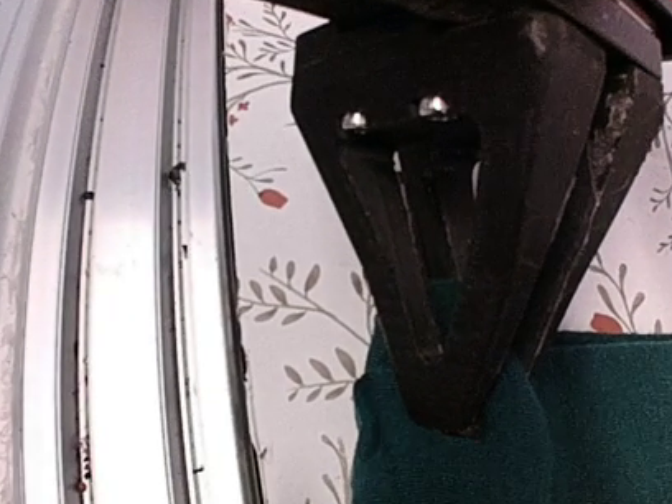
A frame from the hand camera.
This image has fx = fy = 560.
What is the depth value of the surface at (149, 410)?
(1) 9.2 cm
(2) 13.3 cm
2
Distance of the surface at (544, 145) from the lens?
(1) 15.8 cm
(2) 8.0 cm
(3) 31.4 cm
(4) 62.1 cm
2
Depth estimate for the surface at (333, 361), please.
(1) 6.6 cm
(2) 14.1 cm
2
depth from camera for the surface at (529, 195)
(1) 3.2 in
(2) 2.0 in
1
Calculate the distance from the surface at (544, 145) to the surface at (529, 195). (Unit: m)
0.008 m
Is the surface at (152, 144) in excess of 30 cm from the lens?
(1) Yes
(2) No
2
